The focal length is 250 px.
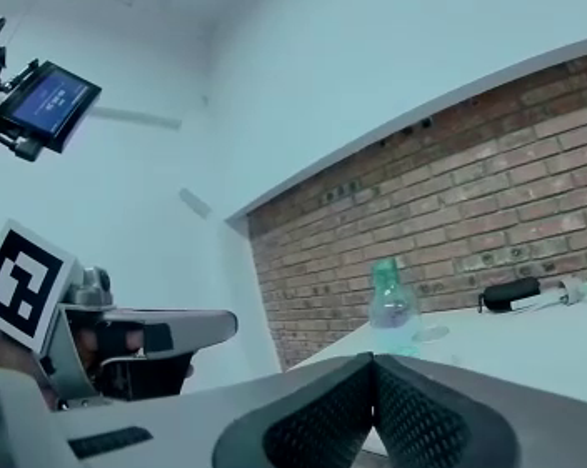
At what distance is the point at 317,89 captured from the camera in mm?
980

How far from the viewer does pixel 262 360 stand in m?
1.55

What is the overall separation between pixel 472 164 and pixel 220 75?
5.830 feet

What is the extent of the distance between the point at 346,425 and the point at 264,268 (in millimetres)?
1502

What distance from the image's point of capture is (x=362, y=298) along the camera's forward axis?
3.313ft

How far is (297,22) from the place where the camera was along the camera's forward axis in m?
1.08

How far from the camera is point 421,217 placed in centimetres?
79.4

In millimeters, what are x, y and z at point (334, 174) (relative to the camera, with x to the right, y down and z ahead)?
(175, -270, 1101)

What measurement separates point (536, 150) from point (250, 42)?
1661mm

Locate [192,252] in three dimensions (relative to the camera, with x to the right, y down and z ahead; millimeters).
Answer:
(-619, 110, 1571)

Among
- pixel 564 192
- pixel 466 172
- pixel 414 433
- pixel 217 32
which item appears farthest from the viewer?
pixel 217 32

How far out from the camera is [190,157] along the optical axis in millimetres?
1671

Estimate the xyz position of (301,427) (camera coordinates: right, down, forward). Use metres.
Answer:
(-0.001, 0.059, 0.068)

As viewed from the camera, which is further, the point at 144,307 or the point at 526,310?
the point at 144,307

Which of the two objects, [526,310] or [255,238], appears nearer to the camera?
[526,310]

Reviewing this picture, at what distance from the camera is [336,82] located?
0.90 metres

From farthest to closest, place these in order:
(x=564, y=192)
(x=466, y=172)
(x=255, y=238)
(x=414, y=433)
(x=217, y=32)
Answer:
(x=217, y=32)
(x=255, y=238)
(x=466, y=172)
(x=564, y=192)
(x=414, y=433)

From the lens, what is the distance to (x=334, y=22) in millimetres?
902

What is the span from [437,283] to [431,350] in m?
0.34

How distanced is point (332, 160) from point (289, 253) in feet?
1.89

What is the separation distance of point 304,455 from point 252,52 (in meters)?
1.78

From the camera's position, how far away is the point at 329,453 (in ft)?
0.25
